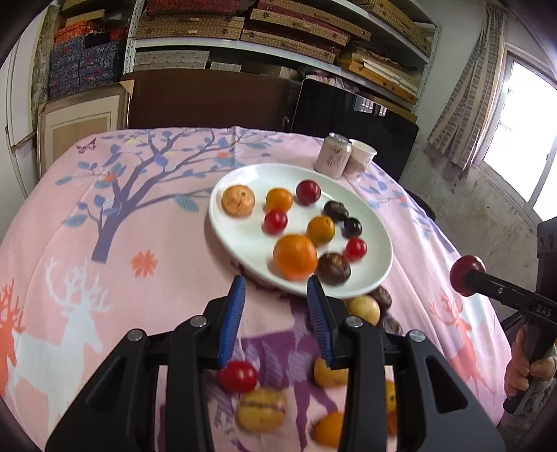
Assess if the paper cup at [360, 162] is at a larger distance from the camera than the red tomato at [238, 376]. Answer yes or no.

Yes.

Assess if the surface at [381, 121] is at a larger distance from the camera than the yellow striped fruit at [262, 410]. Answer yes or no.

Yes.

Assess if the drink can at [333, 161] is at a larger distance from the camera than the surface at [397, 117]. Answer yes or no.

No.

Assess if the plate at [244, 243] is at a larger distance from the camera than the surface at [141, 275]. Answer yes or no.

Yes.

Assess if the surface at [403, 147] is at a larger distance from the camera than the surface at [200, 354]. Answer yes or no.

Yes.

